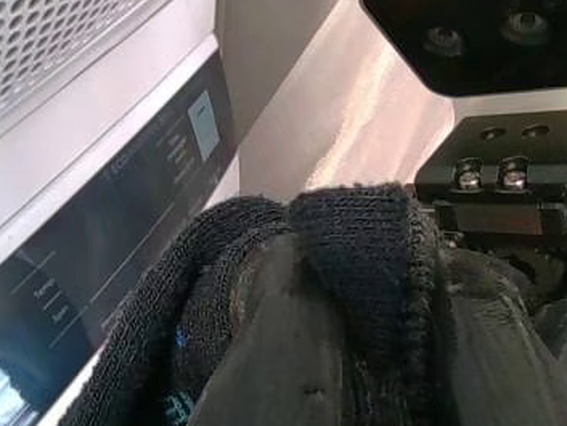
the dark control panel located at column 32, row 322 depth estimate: 11 inches.
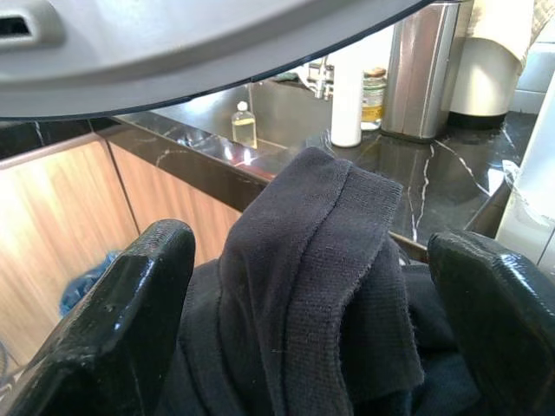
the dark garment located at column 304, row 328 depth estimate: 3 inches.
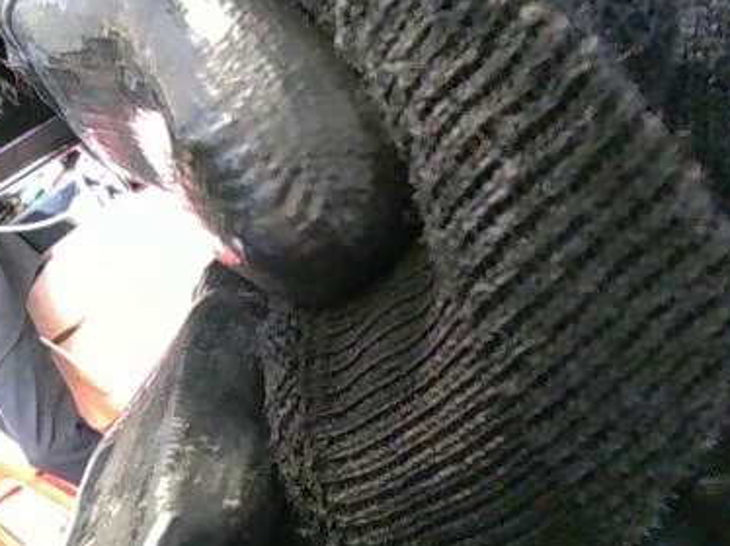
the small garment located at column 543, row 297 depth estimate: 2 inches.
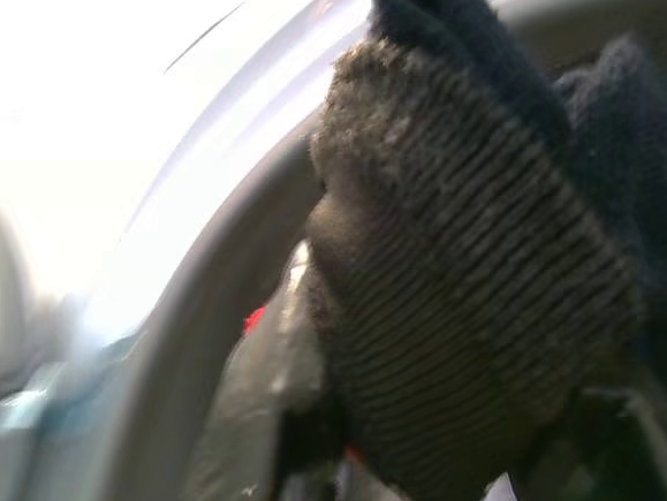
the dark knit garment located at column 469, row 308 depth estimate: 2 inches.
